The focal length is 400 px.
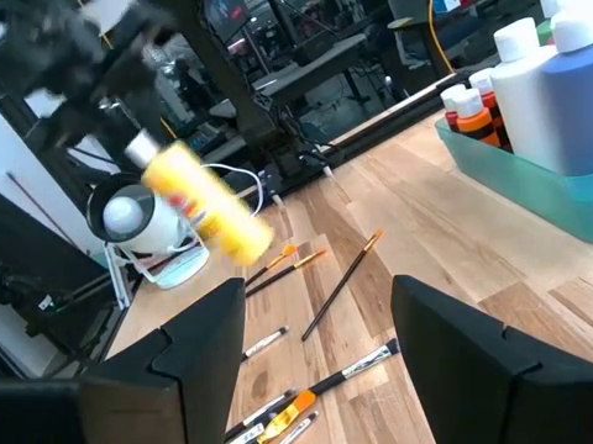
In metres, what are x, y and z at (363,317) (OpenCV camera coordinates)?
(0.062, 0.088, 0.369)

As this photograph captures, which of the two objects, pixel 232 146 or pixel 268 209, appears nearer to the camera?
pixel 268 209

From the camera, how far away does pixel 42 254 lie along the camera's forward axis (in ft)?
9.726

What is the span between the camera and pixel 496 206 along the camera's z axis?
412 mm

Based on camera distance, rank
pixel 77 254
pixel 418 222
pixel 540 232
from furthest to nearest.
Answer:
pixel 77 254 → pixel 418 222 → pixel 540 232

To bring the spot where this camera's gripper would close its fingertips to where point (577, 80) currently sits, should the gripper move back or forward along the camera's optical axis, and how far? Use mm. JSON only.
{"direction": "forward", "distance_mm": 150}

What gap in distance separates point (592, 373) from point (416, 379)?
0.038 m

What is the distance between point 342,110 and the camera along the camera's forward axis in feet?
15.068

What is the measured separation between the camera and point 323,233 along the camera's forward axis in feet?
1.815

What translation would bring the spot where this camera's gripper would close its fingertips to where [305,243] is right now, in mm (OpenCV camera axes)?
(4, 11, 444)

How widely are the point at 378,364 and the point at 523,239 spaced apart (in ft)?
0.554

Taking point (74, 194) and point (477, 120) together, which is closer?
point (477, 120)

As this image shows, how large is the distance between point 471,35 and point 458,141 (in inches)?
131.57

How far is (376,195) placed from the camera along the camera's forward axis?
57.2 cm

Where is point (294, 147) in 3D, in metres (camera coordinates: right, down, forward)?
(-0.004, -0.141, 0.758)

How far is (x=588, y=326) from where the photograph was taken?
0.844ft

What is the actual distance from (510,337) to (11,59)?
37.4 cm

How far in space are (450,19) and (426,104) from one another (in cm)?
179.7

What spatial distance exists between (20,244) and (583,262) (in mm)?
3357

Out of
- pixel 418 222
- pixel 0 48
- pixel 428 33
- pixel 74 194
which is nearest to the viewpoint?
pixel 0 48

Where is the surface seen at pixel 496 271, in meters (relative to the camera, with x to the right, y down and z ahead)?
(0.166, 0.042, 0.337)

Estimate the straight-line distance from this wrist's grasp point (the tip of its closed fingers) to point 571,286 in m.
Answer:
0.261

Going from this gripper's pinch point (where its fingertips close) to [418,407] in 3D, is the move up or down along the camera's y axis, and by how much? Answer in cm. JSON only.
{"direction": "down", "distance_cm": 10.6}

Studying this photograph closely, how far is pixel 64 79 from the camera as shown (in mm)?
339

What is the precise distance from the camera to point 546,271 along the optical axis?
0.311 meters

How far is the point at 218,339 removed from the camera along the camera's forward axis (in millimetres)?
76

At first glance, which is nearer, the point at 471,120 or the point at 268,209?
the point at 471,120
